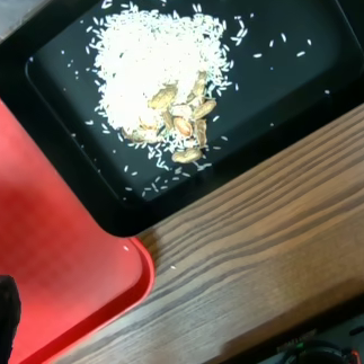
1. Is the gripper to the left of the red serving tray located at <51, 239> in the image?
no
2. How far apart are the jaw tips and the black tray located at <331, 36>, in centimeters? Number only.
26
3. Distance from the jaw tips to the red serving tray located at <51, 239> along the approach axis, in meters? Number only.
0.23
